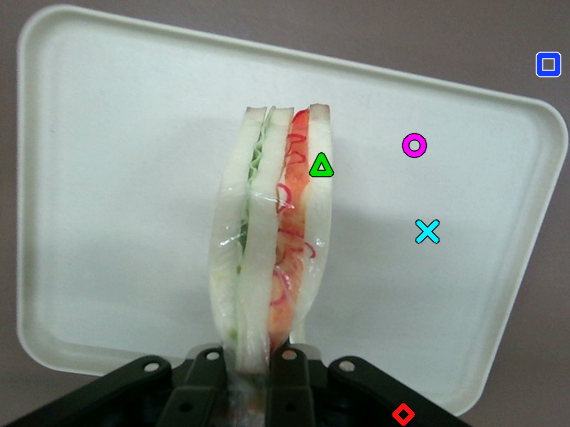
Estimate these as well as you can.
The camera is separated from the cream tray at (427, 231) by 10.5 inches.
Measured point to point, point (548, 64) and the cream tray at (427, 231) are 5.6 inches apart.
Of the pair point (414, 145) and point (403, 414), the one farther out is point (414, 145).
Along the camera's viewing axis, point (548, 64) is 9.5 inches out.
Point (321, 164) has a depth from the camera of 5.8 inches.
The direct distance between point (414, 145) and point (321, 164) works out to 5.3 inches.
